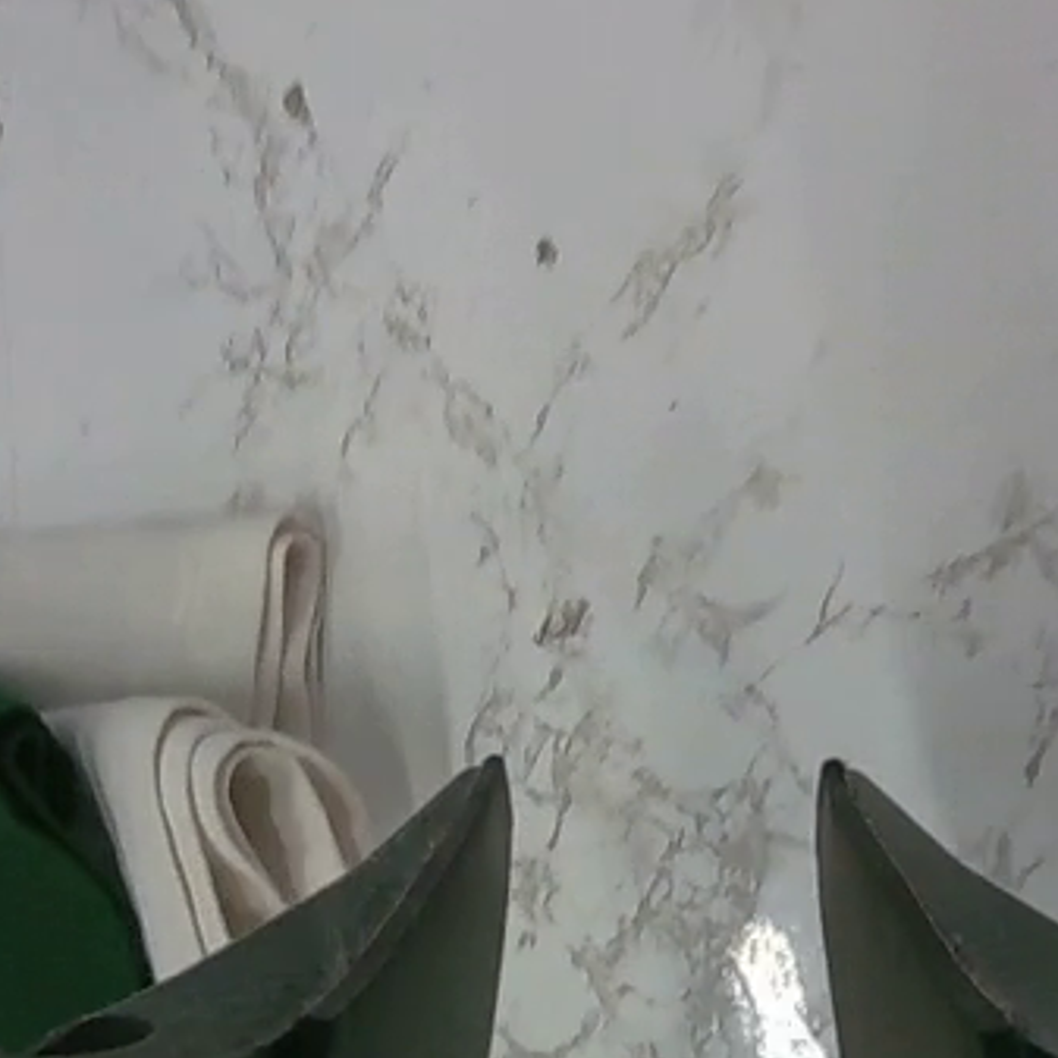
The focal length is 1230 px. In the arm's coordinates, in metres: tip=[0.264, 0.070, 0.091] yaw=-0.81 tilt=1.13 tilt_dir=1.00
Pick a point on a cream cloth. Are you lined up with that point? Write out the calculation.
Cream cloth: pixel (230, 814)
Going straight down, the gripper lands at: (862, 825)
Offset right in the image ≈ -0.110 m
Offset up in the image ≈ 0.004 m
Image right, in the arm's axes = (cos(yaw), sin(yaw)) = (cos(-0.81), sin(-0.81)) = (0.689, -0.724)
Image up, in the arm's axes = (-sin(yaw), cos(yaw)) = (0.724, 0.689)
Move = offset right × image right + offset up × image up = -0.110 × (0.689, -0.724) + 0.004 × (0.724, 0.689) = (-0.073, 0.082) m
Target = tip + move = (0.264, 0.070) + (-0.073, 0.082) = (0.191, 0.152) m
Length of the move = √((-0.073)² + 0.082²) = 0.110 m
Lined up (within 0.02 m)? 0.110 ≥ 0.02, so no
